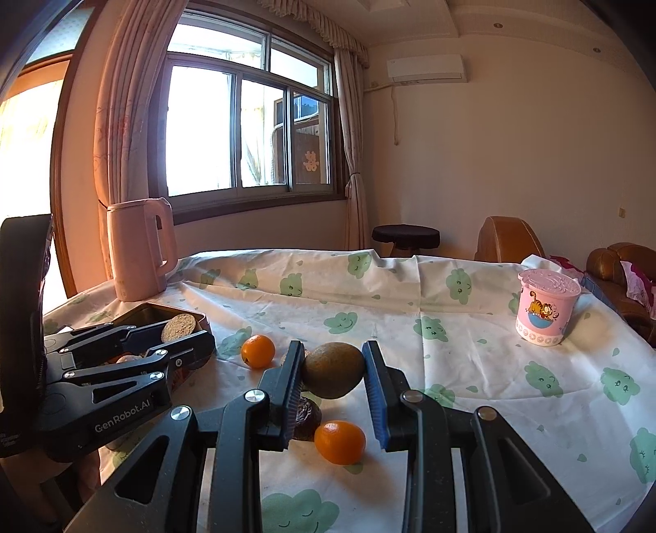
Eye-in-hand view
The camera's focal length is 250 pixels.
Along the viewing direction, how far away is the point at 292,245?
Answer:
6.3 feet.
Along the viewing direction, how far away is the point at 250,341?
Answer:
0.9 feet.
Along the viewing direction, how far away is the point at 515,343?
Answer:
0.9 feet.
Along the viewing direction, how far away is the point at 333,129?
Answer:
6.9 feet.
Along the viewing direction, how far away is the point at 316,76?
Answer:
6.4 feet.
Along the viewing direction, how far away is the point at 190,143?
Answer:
3.7 feet.
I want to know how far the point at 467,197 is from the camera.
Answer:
6.6 feet.
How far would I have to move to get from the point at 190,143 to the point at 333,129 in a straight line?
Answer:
4.7 feet.
